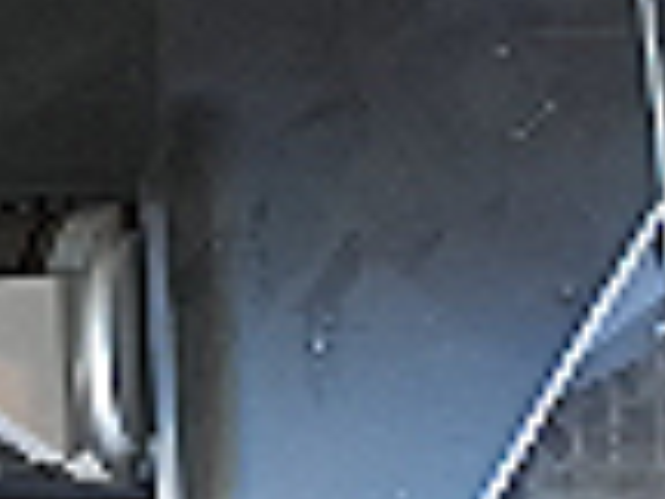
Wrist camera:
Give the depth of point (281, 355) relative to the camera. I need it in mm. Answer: Around 392 mm.
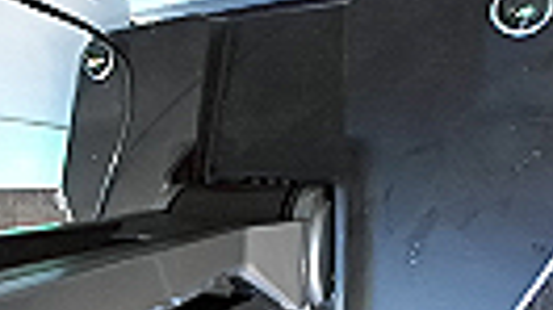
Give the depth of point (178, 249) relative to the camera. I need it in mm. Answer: Around 180 mm.
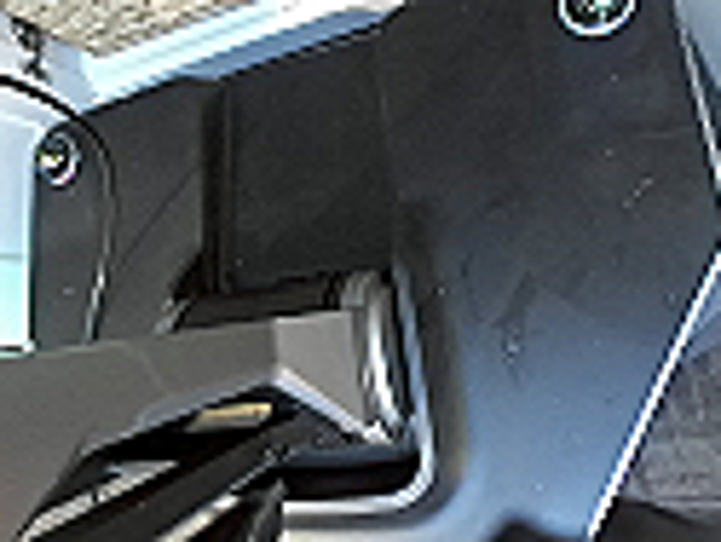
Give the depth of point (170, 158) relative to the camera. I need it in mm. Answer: Around 500 mm.
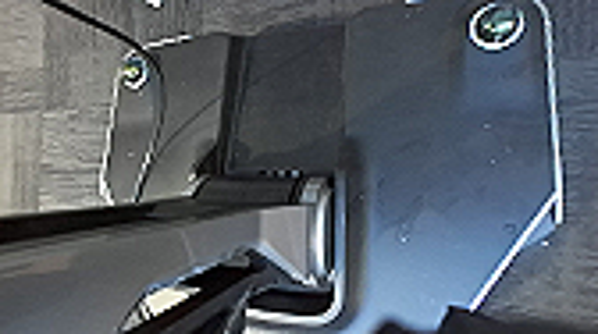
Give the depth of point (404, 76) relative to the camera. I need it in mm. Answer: Around 392 mm.
